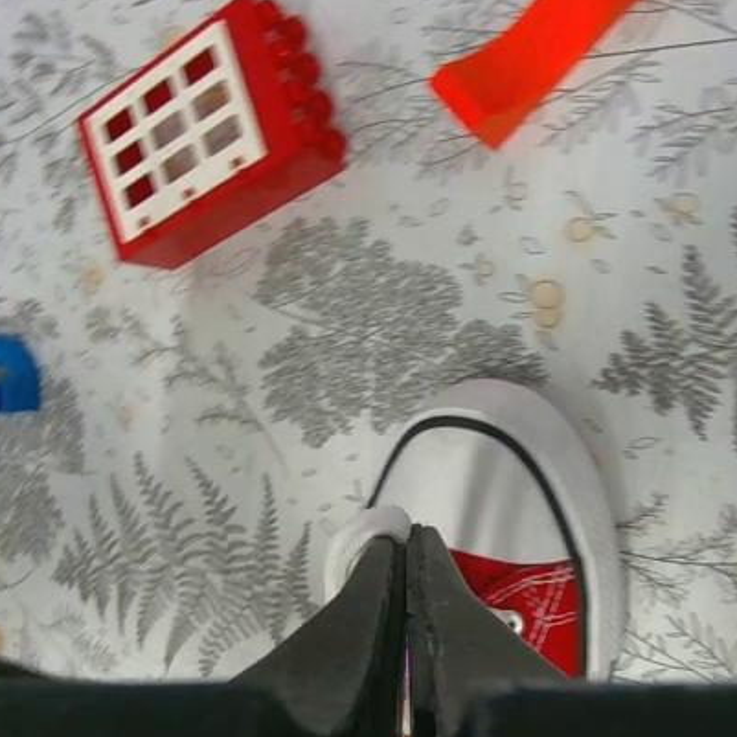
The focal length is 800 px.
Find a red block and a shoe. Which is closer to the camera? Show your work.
Red block: pixel (212, 140), depth ≈ 29.1 cm
Shoe: pixel (487, 476), depth ≈ 24.1 cm
Compare the depths: 24.1 < 29.1
Answer: shoe
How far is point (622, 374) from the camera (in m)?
0.27
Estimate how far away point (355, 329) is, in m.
0.31
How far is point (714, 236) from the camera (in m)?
0.25
